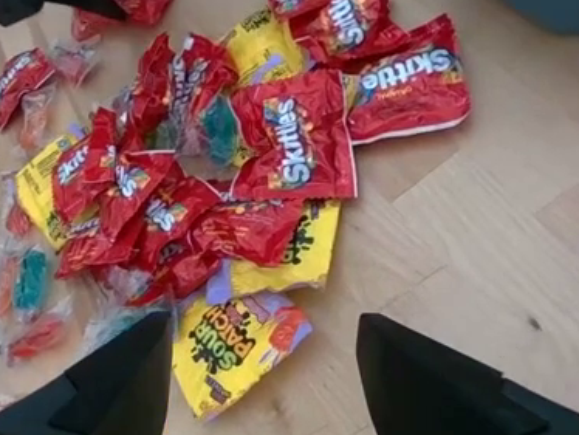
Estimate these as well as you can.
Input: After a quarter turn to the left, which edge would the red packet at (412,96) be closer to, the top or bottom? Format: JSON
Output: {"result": "top"}
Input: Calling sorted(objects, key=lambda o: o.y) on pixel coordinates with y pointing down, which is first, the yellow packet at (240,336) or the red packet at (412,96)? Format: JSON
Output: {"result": "the red packet"}
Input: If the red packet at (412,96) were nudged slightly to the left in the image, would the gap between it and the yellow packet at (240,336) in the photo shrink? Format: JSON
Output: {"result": "yes"}
